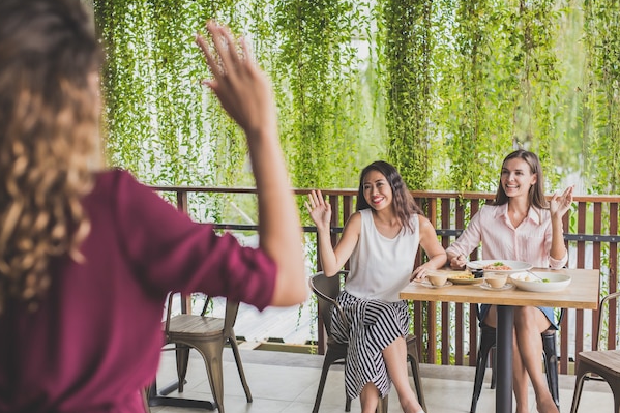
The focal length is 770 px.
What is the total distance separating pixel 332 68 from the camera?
552 cm

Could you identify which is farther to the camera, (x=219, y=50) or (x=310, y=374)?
(x=310, y=374)

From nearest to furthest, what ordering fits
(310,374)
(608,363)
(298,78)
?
(608,363) < (310,374) < (298,78)

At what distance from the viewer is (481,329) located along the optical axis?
13.1ft

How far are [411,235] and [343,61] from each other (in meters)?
2.00

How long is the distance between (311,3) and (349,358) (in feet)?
9.45

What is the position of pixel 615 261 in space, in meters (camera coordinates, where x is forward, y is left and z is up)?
(4.59, -1.82, -0.33)

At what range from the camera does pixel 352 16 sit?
18.0 ft

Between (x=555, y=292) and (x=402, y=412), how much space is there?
1.28 metres

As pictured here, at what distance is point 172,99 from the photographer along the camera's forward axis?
5.99 metres

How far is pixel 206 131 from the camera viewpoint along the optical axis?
607 centimetres

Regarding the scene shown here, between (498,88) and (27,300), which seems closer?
(27,300)

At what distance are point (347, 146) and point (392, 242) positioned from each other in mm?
1711

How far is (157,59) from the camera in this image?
6.03 metres

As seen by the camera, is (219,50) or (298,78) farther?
(298,78)

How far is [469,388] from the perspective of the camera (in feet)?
14.5

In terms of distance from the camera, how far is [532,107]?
16.3 feet

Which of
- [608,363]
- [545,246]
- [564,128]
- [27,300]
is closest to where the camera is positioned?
[27,300]

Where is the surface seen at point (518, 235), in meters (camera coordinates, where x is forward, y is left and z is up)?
(3.95, -1.07, -0.15)

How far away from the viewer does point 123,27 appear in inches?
241

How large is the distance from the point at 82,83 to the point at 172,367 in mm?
4312

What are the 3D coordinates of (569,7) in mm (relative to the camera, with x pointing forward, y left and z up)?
(4972, -1676, 1282)

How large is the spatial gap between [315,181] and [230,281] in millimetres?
4577
